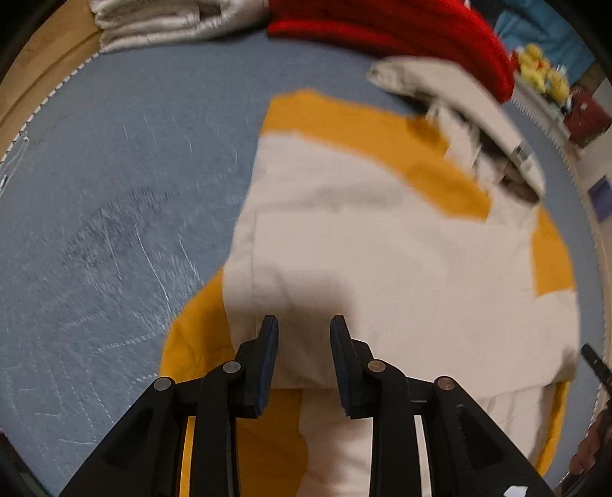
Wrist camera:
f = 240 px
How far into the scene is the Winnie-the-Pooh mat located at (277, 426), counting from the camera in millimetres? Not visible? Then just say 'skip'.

skip

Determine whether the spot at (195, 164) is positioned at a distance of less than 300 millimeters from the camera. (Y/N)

Y.

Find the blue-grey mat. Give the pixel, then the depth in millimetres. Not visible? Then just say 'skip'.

(114, 172), 176 millimeters

